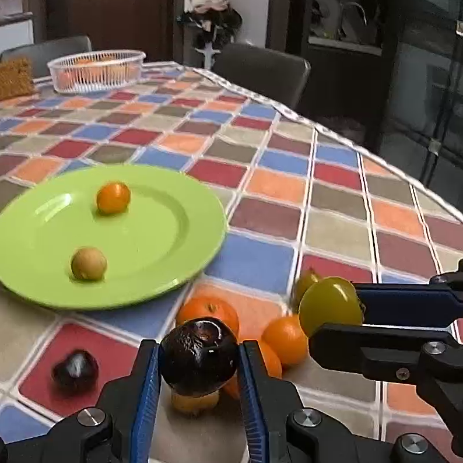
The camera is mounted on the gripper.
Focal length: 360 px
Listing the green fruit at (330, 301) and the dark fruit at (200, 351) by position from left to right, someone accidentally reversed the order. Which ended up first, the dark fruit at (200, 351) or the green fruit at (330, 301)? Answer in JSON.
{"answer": "the green fruit"}

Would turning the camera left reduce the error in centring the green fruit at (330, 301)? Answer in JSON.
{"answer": "no"}

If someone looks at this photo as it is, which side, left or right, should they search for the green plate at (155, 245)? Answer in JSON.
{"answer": "left"}

